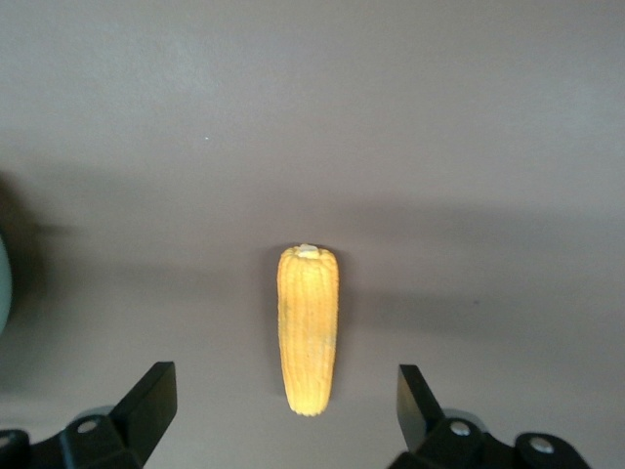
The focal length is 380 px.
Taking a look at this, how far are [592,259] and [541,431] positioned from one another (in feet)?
0.59

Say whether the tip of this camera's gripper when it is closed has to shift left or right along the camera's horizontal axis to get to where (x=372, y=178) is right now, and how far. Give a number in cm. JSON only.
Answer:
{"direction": "right", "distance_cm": 5.9}

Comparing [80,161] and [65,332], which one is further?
[65,332]

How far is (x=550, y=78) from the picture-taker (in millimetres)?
294

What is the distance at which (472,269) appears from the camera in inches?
13.18

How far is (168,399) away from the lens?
143mm

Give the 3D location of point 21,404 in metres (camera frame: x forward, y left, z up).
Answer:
(0.391, 0.306, -0.175)

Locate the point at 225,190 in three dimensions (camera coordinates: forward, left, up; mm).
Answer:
(326, 78, 40)

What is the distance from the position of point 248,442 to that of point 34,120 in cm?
36.3

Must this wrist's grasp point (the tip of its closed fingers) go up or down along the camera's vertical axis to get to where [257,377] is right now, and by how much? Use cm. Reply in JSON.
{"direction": "down", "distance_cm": 8.0}

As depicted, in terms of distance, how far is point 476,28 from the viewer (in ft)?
0.94

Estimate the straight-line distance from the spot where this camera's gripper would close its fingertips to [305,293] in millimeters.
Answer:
137

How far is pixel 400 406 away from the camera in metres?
0.14

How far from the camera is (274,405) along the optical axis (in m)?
0.38

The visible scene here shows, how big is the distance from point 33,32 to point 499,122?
381mm

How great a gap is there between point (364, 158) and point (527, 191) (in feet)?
0.46

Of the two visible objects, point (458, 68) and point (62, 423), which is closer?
point (458, 68)

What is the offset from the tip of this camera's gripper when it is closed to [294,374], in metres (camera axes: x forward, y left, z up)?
(0.162, 0.007, -0.060)

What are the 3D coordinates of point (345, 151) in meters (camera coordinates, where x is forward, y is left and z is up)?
(0.314, -0.025, 0.070)

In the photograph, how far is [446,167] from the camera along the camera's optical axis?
31.4 cm

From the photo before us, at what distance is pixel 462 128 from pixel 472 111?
0.048 feet

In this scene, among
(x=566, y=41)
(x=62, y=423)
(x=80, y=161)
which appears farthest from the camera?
(x=62, y=423)

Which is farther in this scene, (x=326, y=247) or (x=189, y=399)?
(x=189, y=399)

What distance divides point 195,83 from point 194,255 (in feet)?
0.48

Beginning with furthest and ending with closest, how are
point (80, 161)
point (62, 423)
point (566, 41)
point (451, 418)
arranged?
point (62, 423)
point (80, 161)
point (566, 41)
point (451, 418)

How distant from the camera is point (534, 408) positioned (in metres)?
0.37

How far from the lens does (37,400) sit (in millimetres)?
389
